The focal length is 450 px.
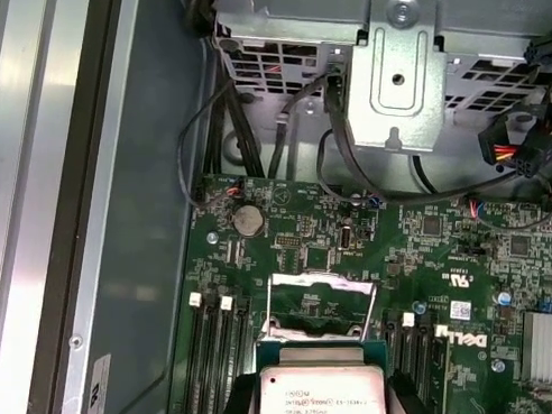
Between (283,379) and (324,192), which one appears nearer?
(283,379)

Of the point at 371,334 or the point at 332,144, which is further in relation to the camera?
the point at 332,144

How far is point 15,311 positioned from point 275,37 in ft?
0.92

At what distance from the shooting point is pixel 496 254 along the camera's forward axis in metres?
0.29

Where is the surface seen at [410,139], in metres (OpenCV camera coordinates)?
(0.067, -0.034, 0.221)

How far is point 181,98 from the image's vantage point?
26.6 cm

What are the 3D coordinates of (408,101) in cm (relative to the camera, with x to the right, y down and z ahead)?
(6.7, -5.3, 22.2)

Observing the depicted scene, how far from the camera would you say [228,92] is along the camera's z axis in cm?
31.2

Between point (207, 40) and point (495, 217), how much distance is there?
228 millimetres

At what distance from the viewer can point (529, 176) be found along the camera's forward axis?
21.5 centimetres

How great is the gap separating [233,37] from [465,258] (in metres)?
0.20

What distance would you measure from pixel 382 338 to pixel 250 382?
159mm

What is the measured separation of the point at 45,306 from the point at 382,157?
236mm

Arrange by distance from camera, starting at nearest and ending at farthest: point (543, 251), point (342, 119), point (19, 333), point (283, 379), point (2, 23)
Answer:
point (283, 379) < point (342, 119) < point (543, 251) < point (19, 333) < point (2, 23)

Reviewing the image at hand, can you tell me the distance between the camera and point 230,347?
29.4 cm

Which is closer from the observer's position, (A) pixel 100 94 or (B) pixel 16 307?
(A) pixel 100 94

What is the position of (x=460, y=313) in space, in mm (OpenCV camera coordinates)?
(121, 70, 290)

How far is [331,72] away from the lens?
0.26 meters

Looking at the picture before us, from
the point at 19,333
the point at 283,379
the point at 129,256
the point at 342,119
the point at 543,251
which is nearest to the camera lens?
the point at 283,379

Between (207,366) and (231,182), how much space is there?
12.4 centimetres

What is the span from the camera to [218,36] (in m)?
0.24

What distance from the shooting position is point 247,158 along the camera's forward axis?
1.042 ft

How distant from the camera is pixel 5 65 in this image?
1.157 ft
